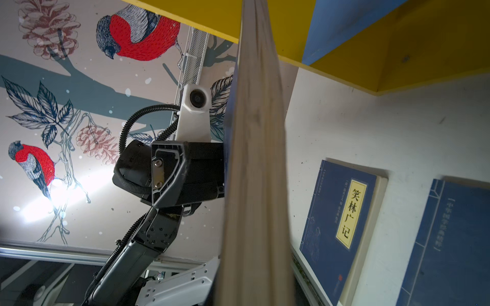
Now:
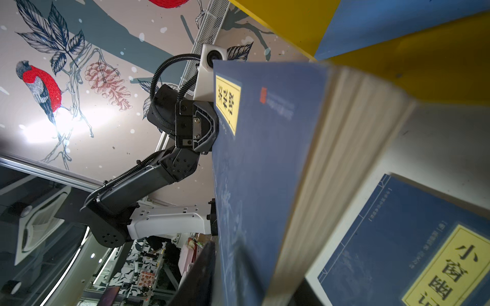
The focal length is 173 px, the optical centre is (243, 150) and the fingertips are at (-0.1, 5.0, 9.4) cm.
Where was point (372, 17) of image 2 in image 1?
out of view
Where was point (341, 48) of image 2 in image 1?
[334, 40]
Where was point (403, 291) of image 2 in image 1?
out of view
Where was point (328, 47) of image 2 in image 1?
[316, 45]
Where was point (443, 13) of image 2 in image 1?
out of view
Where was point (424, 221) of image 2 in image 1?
out of view
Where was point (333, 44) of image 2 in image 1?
[322, 39]
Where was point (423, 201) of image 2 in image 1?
out of view
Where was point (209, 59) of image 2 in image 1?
[192, 98]
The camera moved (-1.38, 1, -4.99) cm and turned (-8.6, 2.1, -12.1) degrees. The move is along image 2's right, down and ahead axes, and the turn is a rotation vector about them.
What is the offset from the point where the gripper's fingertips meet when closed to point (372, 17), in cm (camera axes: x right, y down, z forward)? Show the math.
In image 1: out of view, so can't triangulate
Estimated depth ≈ 18.4 cm
Right of the camera ≈ 13.7 cm
Down from the camera ≈ -13.3 cm
From the fingertips = (right, down, depth) - fingertips = (13.7, -13.3, 18.4) - (-0.1, 5.0, 9.4) = (13.8, -18.3, 9.0) cm
Would closing now pinch that exact spot? no
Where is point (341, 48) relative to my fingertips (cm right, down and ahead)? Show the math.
In image 1: (334, 40)
Lens distortion: small
Without the rotation = (334, 40) rotated by (8.6, -2.1, 12.1) degrees = (361, 27)
Shift in y = 27 - 48 = -21 px
Pixels from centre = 27 - 150 = -123 px
Depth = (focal length · move down - pixels from centre · move ahead) / shift = (173 · 1 - (-123) · (-4.99)) / (-21) = (173 - 613.77) / (-21) = -440.77 / (-21) = 21.0 cm
Right of the camera ≈ 11.9 cm
Down from the camera ≈ -11.7 cm
From the fingertips = (right, down, depth) - fingertips = (11.9, -11.7, 21.0) - (-0.1, 5.0, 9.4) = (12.0, -16.7, 11.6) cm
Would closing now pinch that exact spot? no
